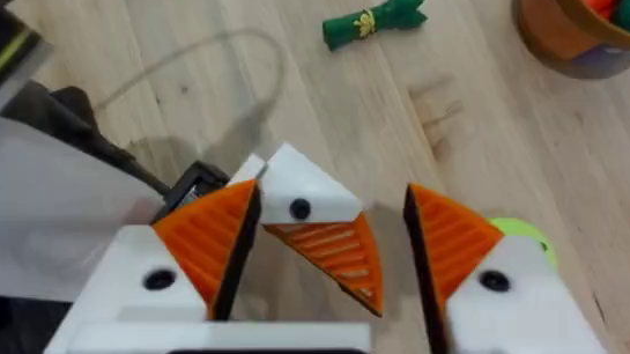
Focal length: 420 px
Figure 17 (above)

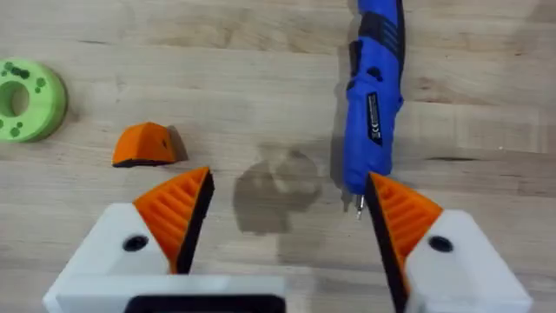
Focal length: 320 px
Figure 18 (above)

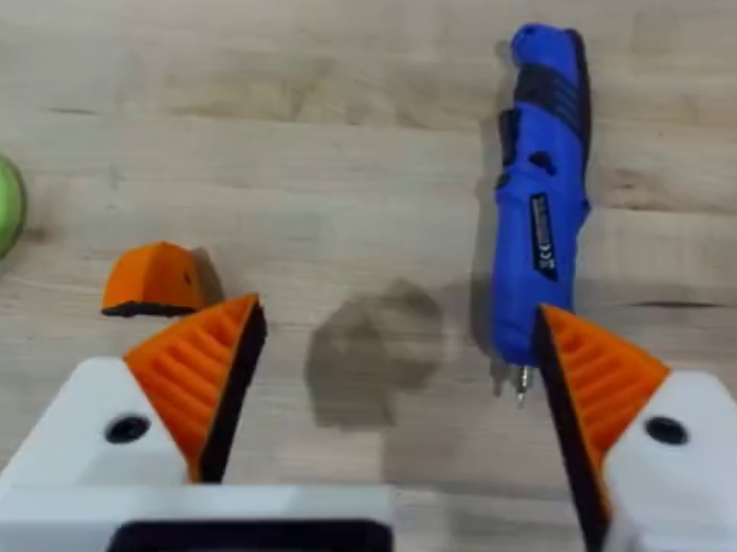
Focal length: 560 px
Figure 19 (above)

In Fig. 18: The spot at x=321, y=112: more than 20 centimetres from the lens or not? Yes
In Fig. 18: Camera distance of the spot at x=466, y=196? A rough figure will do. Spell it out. Thirty-three centimetres
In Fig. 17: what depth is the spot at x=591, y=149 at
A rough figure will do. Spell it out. Forty centimetres
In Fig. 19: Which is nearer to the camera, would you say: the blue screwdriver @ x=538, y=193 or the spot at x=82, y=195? The blue screwdriver @ x=538, y=193
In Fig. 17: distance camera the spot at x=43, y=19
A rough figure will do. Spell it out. Forty-one centimetres
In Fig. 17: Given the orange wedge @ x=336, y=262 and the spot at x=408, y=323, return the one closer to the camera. The orange wedge @ x=336, y=262
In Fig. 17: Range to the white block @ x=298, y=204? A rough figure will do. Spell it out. Twenty-one centimetres
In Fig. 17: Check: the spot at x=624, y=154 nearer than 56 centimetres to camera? Yes
